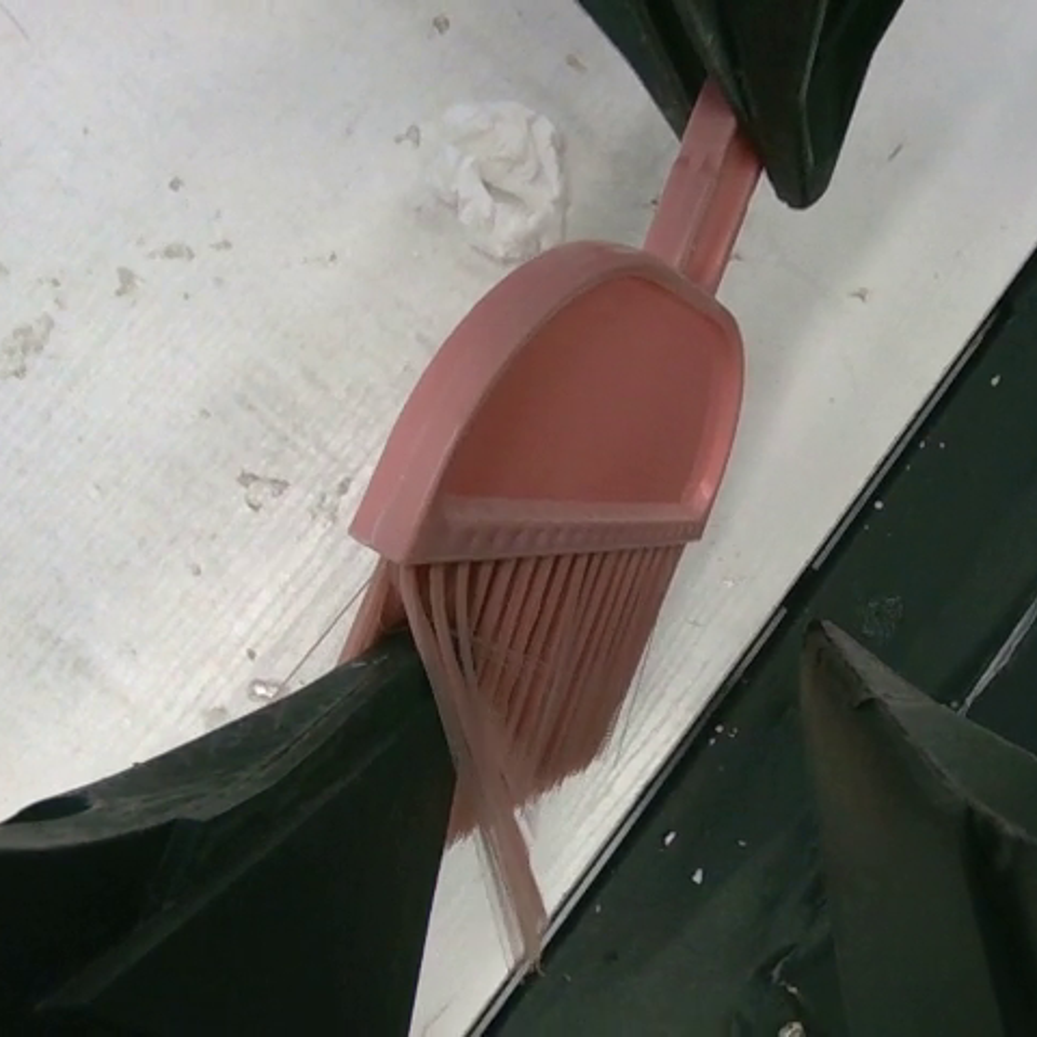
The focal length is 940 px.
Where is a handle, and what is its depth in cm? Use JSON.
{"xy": [711, 182], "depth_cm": 15.7}
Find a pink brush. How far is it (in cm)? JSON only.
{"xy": [551, 465], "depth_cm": 14.7}
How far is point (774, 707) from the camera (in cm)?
29.4
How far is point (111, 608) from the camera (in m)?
0.271
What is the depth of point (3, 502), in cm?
26.8
